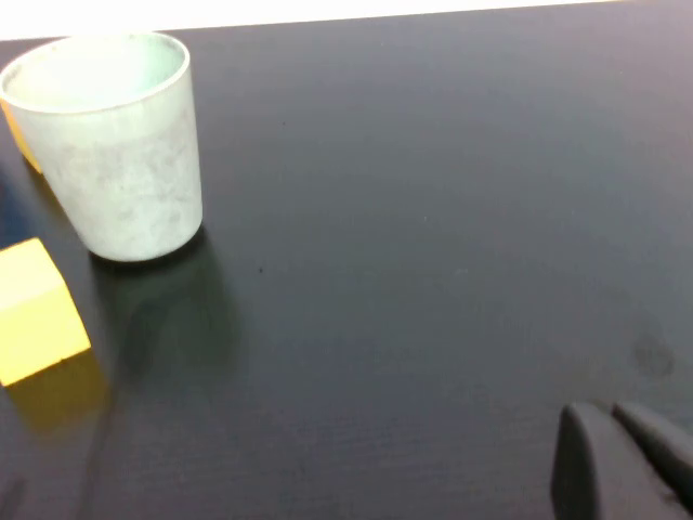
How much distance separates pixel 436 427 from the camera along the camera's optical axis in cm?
24.2

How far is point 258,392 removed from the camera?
25.7 centimetres

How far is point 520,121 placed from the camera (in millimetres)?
421

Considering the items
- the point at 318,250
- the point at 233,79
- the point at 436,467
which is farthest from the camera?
the point at 233,79

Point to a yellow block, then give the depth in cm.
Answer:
(38, 315), 25.5 cm

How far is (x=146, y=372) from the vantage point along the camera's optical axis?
267mm

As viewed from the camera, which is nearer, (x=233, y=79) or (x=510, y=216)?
(x=510, y=216)

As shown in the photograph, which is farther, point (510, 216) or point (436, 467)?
point (510, 216)

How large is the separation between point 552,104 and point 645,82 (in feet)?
0.258

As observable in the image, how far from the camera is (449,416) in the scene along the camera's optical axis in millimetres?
246

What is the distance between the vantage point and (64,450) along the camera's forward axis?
23.8cm

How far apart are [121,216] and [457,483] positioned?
0.625 ft

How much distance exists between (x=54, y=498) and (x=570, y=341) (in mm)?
204

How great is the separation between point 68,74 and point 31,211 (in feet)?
0.273

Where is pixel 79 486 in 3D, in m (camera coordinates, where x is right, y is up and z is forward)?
(-0.089, -0.076, 0.227)

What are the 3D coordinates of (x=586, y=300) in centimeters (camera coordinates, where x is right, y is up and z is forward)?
(11.0, -1.5, 29.2)

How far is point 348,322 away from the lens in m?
0.286

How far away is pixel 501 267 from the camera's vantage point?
31.2cm
